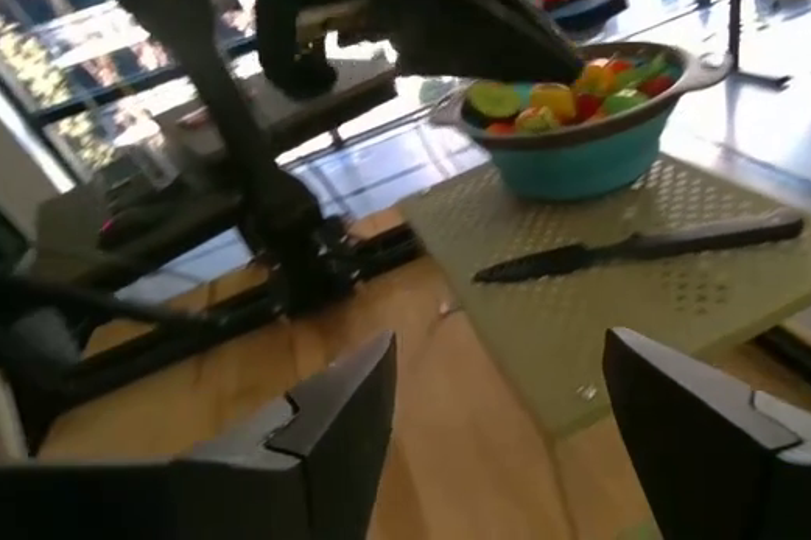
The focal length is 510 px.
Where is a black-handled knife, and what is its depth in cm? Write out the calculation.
Position in the image: (637, 248)
Edges: (473, 276), (803, 221)
Size in pixels = sqrt((803 - 473)^2 + (276 - 221)^2) = 335 px
Actual size ≈ 21.5 cm
Depth = focal length * actual size / size in pixels = 510 * 21.5 / 335 = 32.7 cm
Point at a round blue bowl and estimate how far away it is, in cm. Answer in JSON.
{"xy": [595, 148], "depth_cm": 35.9}
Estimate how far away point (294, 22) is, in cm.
17.7
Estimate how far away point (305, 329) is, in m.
0.638
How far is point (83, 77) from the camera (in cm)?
305.3
